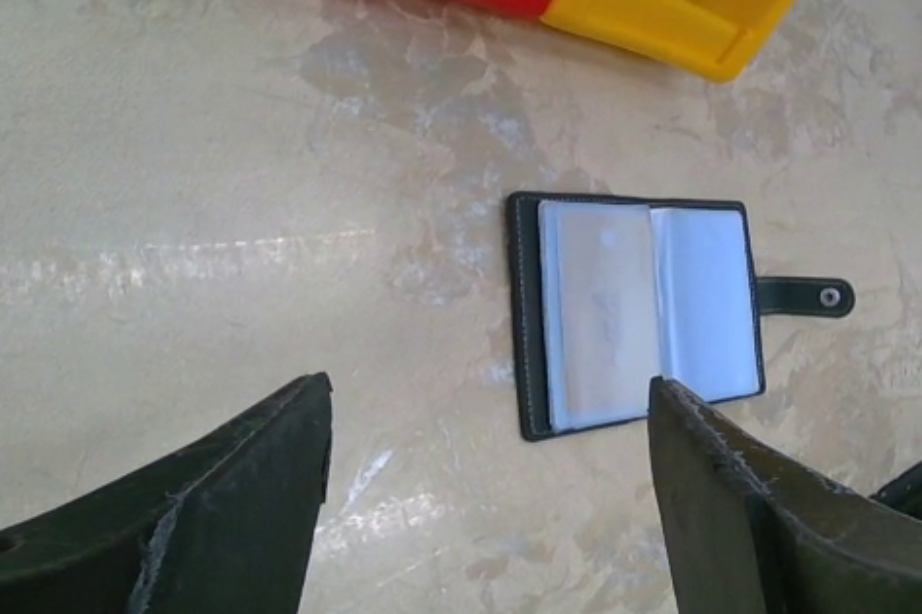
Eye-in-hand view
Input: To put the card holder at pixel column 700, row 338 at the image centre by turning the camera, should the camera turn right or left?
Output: right
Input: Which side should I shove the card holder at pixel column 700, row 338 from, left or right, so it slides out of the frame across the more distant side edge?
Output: right
